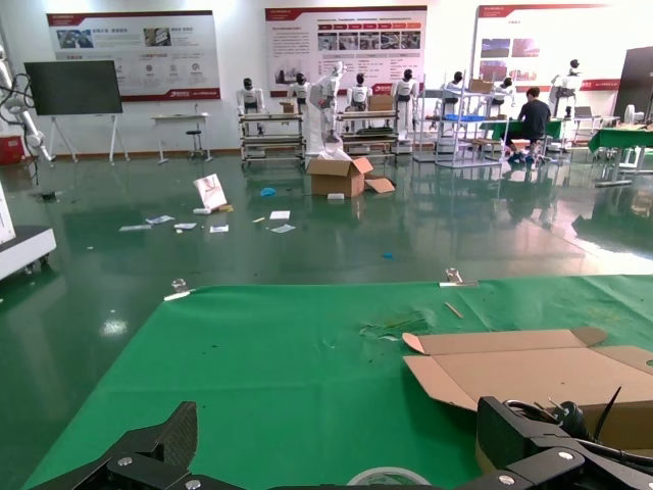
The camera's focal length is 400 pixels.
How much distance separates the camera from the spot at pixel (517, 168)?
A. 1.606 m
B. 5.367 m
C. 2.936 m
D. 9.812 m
B.
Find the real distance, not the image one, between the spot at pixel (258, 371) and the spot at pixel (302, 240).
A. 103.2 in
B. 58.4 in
A.
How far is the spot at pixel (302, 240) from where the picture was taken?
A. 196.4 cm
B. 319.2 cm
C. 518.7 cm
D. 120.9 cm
B.
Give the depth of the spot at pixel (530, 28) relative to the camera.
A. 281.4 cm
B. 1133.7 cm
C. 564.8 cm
C.
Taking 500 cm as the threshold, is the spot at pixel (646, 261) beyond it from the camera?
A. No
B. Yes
A.
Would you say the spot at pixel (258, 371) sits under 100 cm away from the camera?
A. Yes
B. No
A.
